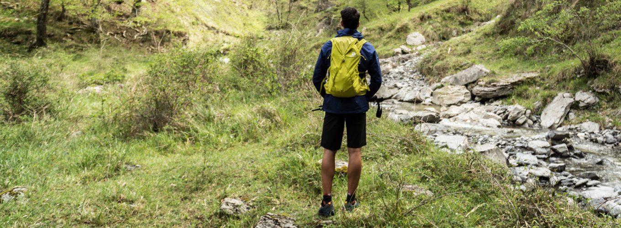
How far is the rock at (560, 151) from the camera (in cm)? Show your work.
Edge pixels: (551, 149), (568, 149)
Actual size ≈ 32.5 cm
Apparent size = 568 - 551 = 17 px
Focal length ≈ 360 px
Distance = focal length × actual size / apparent size = 360 × 32.5 / 17 = 688.2 cm
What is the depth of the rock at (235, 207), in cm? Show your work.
Edge pixels: (220, 204), (250, 208)
Actual size ≈ 33.5 cm
Apparent size = √((250 - 220)² + (208 - 204)²) = 30 px
Distance = focal length × actual size / apparent size = 360 × 33.5 / 30 = 402.0 cm
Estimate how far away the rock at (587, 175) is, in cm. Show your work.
Edge pixels: (576, 174), (599, 179)
Actual size ≈ 37.8 cm
Apparent size = √((599 - 576)² + (179 - 174)²) = 24 px
Distance = focal length × actual size / apparent size = 360 × 37.8 / 24 = 567.0 cm
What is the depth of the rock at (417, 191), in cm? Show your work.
Edge pixels: (402, 187), (433, 194)
Actual size ≈ 37.6 cm
Apparent size = √((433 - 402)² + (194 - 187)²) = 32 px
Distance = focal length × actual size / apparent size = 360 × 37.6 / 32 = 423.0 cm
